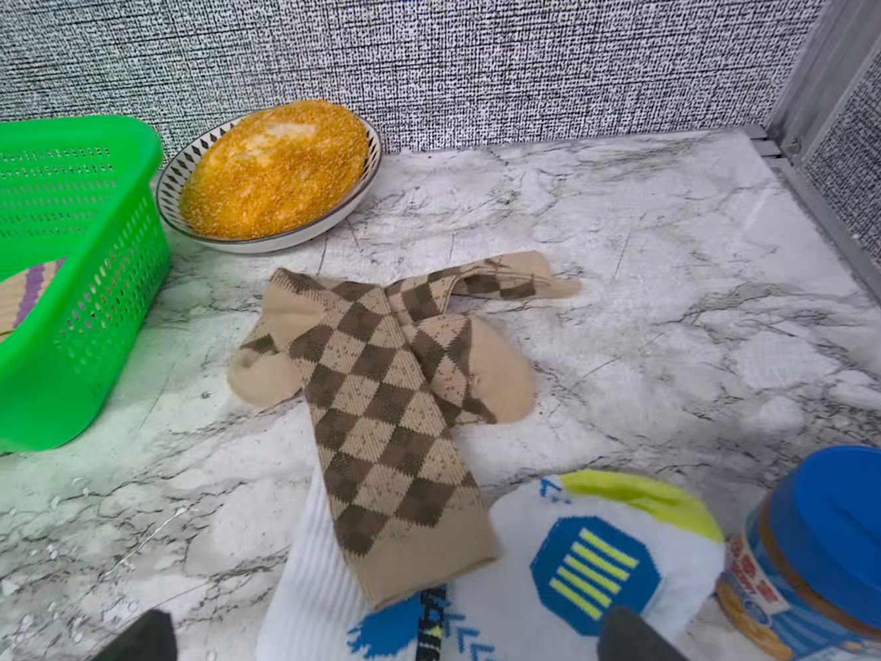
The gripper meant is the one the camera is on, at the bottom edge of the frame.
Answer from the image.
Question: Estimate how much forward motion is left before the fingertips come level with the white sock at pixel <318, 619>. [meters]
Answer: 0.084

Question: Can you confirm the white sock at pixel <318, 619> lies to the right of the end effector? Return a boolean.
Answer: false

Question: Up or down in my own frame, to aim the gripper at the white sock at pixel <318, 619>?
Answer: down

